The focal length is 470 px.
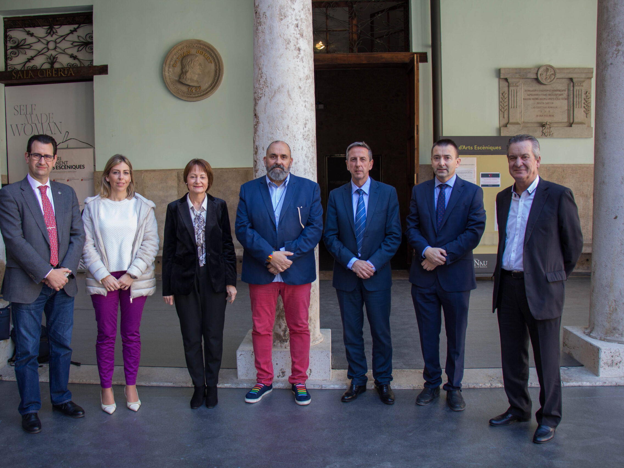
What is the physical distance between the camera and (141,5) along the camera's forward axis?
8081 mm

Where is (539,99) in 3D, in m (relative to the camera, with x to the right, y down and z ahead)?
(3.73, -2.21, 7.80)

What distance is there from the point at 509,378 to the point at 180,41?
7516 mm

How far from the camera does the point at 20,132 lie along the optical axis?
28.3 ft

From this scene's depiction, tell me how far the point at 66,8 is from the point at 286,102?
7.02m

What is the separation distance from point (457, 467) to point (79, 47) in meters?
9.05

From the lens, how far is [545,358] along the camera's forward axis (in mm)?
2734

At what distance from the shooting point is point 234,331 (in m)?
5.04

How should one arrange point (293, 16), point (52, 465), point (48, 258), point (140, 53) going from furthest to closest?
point (140, 53)
point (293, 16)
point (48, 258)
point (52, 465)

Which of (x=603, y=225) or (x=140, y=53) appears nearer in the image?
(x=603, y=225)

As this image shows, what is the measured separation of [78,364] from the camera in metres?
3.92

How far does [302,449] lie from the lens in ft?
8.59

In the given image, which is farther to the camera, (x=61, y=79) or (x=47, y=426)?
(x=61, y=79)

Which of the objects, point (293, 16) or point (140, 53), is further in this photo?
point (140, 53)

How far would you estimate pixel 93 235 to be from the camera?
305 cm

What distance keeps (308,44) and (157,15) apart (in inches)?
225

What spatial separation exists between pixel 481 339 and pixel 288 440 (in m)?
2.56

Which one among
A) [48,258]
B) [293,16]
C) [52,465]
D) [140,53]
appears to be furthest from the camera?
[140,53]

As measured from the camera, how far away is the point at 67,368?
308 cm

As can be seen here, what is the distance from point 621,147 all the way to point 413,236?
1.78 m

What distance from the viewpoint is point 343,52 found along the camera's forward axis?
27.6 feet

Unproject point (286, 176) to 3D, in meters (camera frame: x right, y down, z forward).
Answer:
(-0.17, -0.39, 3.21)

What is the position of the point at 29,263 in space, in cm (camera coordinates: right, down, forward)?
(-172, 18, 280)
